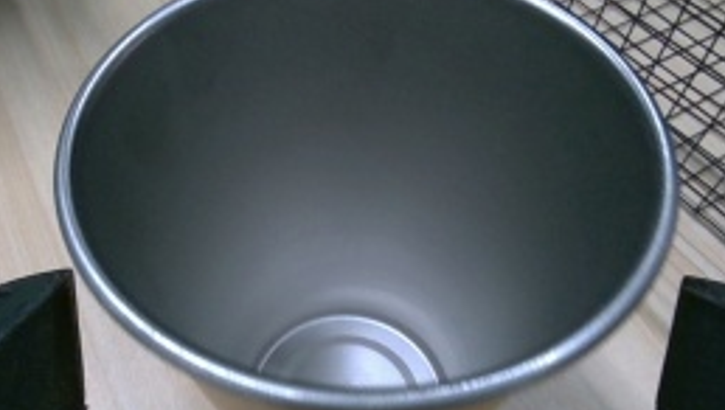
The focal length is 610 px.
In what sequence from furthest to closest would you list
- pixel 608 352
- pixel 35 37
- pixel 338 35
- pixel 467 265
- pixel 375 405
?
pixel 35 37, pixel 608 352, pixel 467 265, pixel 338 35, pixel 375 405

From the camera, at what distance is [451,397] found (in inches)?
2.47

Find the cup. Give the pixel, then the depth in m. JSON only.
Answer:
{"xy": [366, 192], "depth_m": 0.152}

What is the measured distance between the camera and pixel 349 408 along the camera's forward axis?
0.203 feet

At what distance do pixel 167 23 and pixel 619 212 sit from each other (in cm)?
7.8

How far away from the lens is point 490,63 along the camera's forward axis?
4.60 inches

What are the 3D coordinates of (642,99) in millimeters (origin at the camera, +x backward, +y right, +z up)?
(-93, 40, 15)

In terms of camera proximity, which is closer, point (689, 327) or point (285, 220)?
point (689, 327)

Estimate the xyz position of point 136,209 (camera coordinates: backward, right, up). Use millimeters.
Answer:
(-104, -40, -1)

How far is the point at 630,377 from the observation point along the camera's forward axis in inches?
7.31

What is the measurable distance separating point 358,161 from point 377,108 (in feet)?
0.052

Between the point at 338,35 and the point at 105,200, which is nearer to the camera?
the point at 105,200

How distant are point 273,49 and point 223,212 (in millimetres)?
38

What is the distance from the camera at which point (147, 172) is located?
10.8cm

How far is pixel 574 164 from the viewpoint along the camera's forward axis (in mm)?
108

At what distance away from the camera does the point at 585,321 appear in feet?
0.228

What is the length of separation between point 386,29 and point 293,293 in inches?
3.24

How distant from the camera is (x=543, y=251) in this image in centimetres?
11.9
